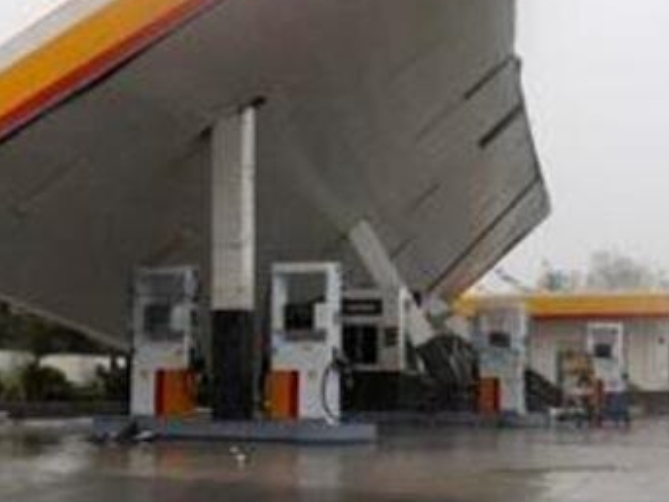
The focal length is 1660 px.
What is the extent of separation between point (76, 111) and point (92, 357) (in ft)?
82.6

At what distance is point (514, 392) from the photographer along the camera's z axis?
3540 cm

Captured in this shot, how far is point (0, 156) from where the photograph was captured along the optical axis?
891 inches

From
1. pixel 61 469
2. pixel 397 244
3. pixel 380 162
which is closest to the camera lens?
pixel 61 469

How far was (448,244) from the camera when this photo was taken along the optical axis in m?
47.9

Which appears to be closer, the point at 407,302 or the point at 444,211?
the point at 407,302

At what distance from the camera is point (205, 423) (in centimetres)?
2372

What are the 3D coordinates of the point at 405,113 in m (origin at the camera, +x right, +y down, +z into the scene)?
(1.39, -2.68, 32.44)

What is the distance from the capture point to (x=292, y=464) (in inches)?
739

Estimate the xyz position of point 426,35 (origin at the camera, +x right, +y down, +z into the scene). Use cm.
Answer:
(157, -366, 2823)

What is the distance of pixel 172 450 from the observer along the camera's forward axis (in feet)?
69.8

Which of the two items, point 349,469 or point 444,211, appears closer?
point 349,469

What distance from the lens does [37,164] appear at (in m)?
23.7

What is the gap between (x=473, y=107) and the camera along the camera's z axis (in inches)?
1430

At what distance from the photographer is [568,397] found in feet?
130

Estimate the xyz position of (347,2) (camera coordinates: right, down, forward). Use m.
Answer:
(0.19, -3.60, 24.14)

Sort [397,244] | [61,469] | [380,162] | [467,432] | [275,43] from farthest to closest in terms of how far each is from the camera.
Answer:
1. [397,244]
2. [380,162]
3. [467,432]
4. [275,43]
5. [61,469]

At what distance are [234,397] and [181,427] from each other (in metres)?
0.85

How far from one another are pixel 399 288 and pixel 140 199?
753cm

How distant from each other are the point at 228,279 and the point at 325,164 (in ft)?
25.6

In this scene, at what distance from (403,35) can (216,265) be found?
5821 mm

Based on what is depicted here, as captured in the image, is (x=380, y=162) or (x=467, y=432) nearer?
(x=467, y=432)

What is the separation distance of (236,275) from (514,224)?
31.2m
